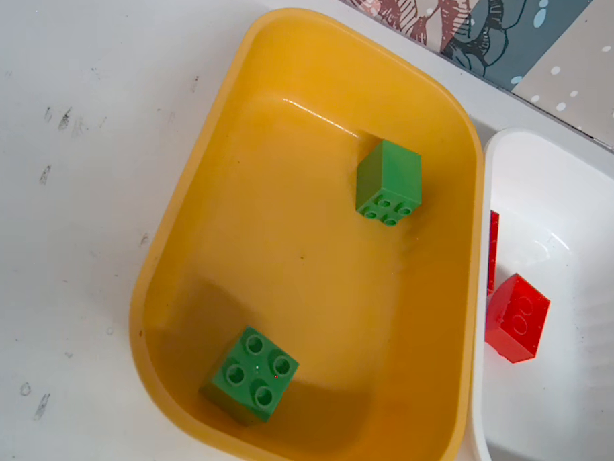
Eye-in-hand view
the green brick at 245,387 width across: 0.032m.
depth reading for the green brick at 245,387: 0.210m.
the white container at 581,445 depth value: 0.316m.
